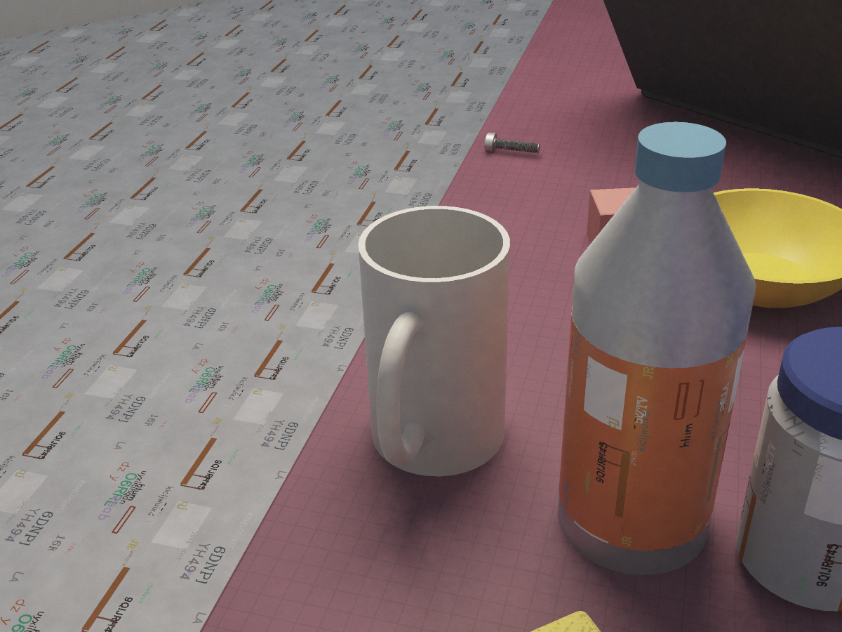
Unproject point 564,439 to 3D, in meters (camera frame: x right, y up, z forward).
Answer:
(0.061, -0.052, 0.422)

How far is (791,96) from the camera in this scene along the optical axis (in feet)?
2.389

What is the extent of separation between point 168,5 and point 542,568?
3.281m

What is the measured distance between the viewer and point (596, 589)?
0.418m

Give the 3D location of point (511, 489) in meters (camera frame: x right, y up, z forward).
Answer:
(0.043, -0.082, 0.468)

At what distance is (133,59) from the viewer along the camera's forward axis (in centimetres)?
295.7

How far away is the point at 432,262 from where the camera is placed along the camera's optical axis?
485 mm

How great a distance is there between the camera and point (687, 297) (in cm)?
35.0

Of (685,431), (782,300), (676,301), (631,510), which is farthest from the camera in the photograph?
(782,300)

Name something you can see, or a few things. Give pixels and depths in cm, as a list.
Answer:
- bottle (654,361): 36.1 cm
- bolt (509,145): 76.5 cm

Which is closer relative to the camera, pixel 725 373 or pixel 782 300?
pixel 725 373

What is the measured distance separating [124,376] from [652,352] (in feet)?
4.708

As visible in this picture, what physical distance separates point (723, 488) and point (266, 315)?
1.411 metres

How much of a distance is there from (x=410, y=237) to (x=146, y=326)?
1.403 meters

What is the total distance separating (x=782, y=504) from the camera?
15.11 inches

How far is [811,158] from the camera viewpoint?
0.752m

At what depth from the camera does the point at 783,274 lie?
2.001 feet

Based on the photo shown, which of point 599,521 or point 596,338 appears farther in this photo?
point 599,521
